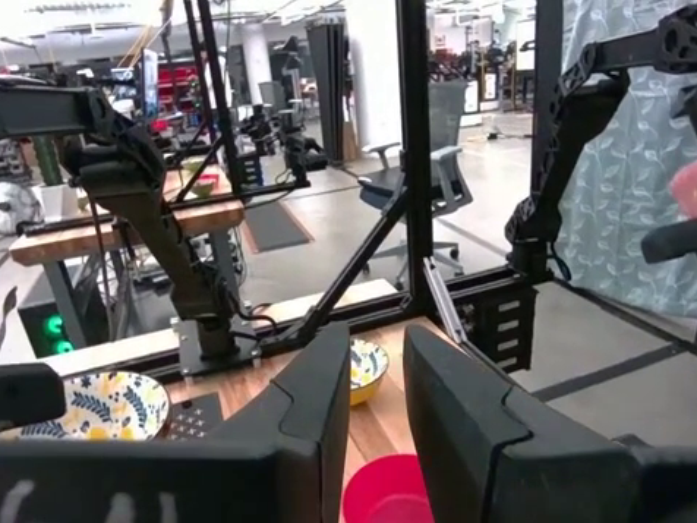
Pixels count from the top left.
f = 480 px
(1) What depth would a depth sensor at the camera report for point (668, 327)? (Unit: metres)
Solution: approx. 2.10 metres
(2) How far into the scene is point (565, 377), counting from the camera? (Unit: metres)
Solution: approx. 1.87 metres
(3) Between point (596, 177) and point (196, 400), which is further from where the shot was taken?
Solution: point (596, 177)
(4) depth from camera for point (295, 276)
(Unit: metres)
Solution: approx. 3.16 metres
(5) closest to cam between point (164, 226) and point (494, 219)?
Solution: point (164, 226)
(6) How far is point (295, 276) away from point (565, 377)? (Unit: metres)
Solution: approx. 1.81 metres
